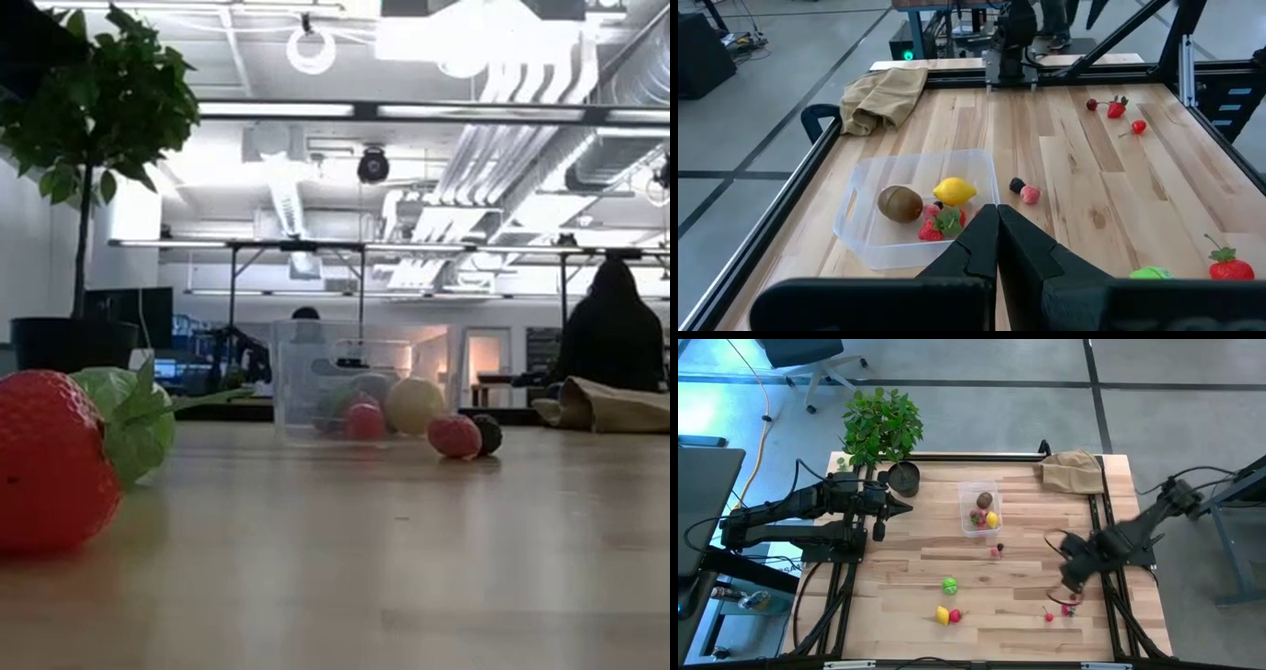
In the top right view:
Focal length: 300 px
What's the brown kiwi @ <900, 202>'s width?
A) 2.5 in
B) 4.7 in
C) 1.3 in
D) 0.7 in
A) 2.5 in
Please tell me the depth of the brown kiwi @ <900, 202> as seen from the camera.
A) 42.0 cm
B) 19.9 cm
A) 42.0 cm
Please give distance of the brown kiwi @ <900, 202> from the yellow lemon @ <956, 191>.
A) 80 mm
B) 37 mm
A) 80 mm
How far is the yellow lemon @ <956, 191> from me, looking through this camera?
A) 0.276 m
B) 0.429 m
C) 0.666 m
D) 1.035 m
B) 0.429 m
